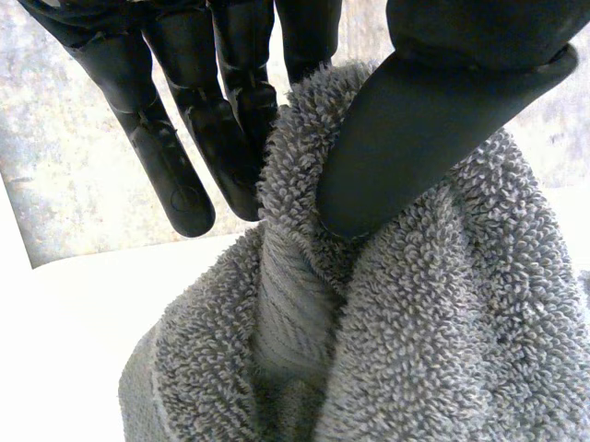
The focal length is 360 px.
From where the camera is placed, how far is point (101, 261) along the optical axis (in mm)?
569

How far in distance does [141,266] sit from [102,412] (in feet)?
0.964

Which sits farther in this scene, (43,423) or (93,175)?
(93,175)

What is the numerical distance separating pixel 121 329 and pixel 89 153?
331 mm

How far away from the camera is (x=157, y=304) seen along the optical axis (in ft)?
1.337

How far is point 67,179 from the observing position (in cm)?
57.0

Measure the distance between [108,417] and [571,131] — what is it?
89.0cm

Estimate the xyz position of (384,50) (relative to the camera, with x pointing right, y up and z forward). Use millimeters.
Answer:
(150, 293, 606)

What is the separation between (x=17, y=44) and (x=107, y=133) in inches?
6.32

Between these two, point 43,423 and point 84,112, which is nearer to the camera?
point 43,423

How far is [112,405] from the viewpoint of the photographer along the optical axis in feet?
0.862

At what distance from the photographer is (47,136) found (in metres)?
0.548

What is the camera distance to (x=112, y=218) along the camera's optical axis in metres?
0.599

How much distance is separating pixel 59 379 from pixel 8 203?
0.380 metres

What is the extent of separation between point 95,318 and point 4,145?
34.8 cm

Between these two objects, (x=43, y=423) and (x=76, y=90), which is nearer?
(x=43, y=423)

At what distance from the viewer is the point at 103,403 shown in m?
0.265

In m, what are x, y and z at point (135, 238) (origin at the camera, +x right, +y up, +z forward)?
(-0.273, -0.025, 0.614)

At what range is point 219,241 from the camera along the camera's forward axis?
0.607 m

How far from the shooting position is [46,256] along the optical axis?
59.6 centimetres

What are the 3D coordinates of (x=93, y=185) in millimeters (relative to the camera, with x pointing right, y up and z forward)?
(-326, 62, 579)
